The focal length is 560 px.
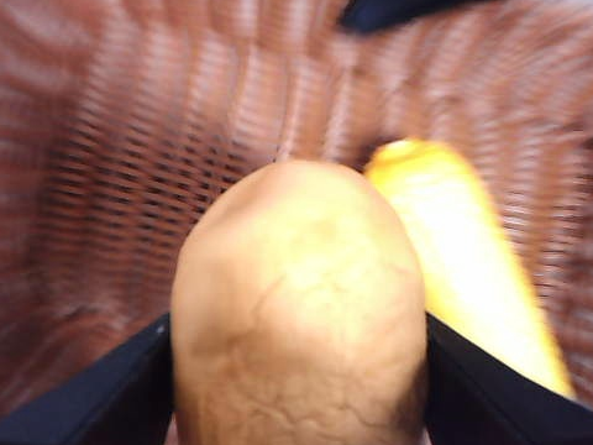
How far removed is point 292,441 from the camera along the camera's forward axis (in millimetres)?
91

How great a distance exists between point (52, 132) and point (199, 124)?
0.187ft

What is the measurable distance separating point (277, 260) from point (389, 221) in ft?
0.085

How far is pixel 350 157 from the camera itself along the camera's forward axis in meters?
0.241

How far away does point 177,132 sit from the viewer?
0.763ft

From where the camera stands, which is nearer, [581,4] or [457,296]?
[581,4]

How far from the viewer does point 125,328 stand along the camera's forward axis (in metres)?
0.228

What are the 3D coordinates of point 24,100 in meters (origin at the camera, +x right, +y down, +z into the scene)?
(-0.100, -0.045, 0.205)

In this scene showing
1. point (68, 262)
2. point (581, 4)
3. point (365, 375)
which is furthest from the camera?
point (68, 262)

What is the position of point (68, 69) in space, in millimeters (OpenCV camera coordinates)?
(-89, -60, 220)

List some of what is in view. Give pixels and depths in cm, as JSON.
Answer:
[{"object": "potato", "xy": [299, 350], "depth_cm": 9.1}, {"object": "corn", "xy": [467, 263], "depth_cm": 23.5}]

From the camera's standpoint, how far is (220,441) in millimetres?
97

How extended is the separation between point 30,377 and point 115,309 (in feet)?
0.129

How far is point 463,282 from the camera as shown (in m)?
0.235

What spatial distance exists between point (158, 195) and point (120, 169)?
0.018 meters

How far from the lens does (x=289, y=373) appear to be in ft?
0.301

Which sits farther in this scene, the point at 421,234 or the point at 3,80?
the point at 421,234

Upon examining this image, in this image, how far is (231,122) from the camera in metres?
0.235
